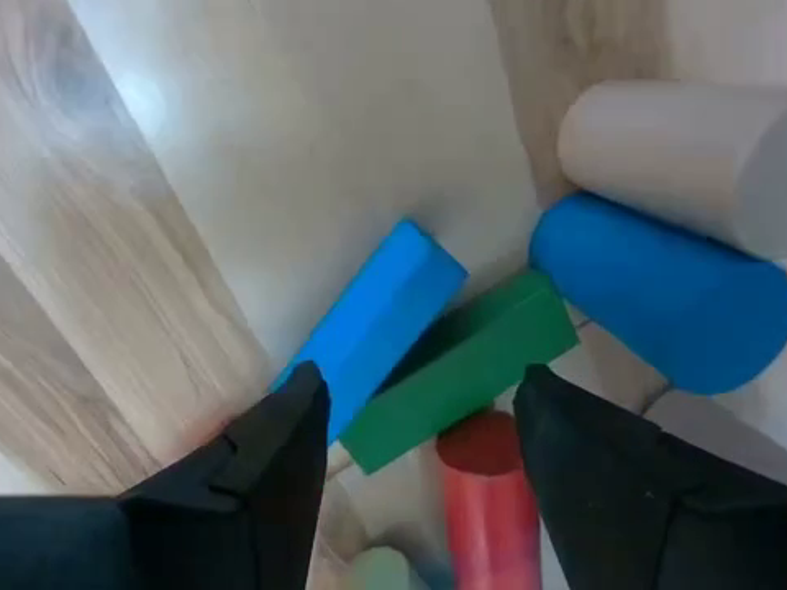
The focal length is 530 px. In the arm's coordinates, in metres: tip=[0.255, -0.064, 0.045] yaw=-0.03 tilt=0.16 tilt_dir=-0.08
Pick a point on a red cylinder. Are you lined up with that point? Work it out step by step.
Red cylinder: at (491, 507)
Going straight down, the gripper lands at: (397, 347)
Offset right in the image ~ 0.027 m
Offset up in the image ~ -0.050 m
Image right, in the arm's axes = (cos(yaw), sin(yaw)) = (cos(-0.03), sin(-0.03)) = (1.000, -0.030)
Image up, in the arm's axes = (-sin(yaw), cos(yaw)) = (0.030, 1.000)
Move = offset right * image right + offset up * image up = 0.027 * (1.000, -0.030) + (-0.050) * (0.030, 1.000) = (0.025, -0.051) m
New position = tip + move = (0.255, -0.064) + (0.025, -0.051) = (0.280, -0.115) m
Length of the move = sqrt(0.025**2 + (-0.051)**2) = 0.057 m
Lined up (within 0.02 m)? 0.057 >= 0.02, so no
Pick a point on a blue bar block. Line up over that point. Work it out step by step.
Blue bar block: at (410, 277)
Going straight down, the gripper lands at: (397, 347)
Offset right in the image ~ 0.002 m
Offset up in the image ~ 0.017 m
Image right, in the arm's axes = (cos(yaw), sin(yaw)) = (cos(-0.03), sin(-0.03)) = (1.000, -0.030)
Image up, in the arm's axes = (-sin(yaw), cos(yaw)) = (0.030, 1.000)
Move = offset right * image right + offset up * image up = 0.002 * (1.000, -0.030) + 0.017 * (0.030, 1.000) = (0.003, 0.017) m
New position = tip + move = (0.255, -0.064) + (0.003, 0.017) = (0.258, -0.047) m
Length of the move = sqrt(0.003**2 + 0.017**2) = 0.017 m
Lined up before the move (within 0.02 m)? 0.017 < 0.02, so yes
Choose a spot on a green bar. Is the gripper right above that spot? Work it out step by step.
Green bar: at (509, 330)
Going straight down, the gripper lands at: (397, 347)
Offset right in the image ~ 0.033 m
Offset up in the image ~ -0.003 m
Image right, in the arm's axes = (cos(yaw), sin(yaw)) = (cos(-0.03), sin(-0.03)) = (1.000, -0.030)
Image up, in the arm's axes = (-sin(yaw), cos(yaw)) = (0.030, 1.000)
Move = offset right * image right + offset up * image up = 0.033 * (1.000, -0.030) + (-0.003) * (0.030, 1.000) = (0.033, -0.004) m
New position = tip + move = (0.255, -0.064) + (0.033, -0.004) = (0.288, -0.068) m
Length of the move = sqrt(0.033**2 + (-0.004)**2) = 0.033 m
Lined up (within 0.02 m)? 0.033 >= 0.02, so no
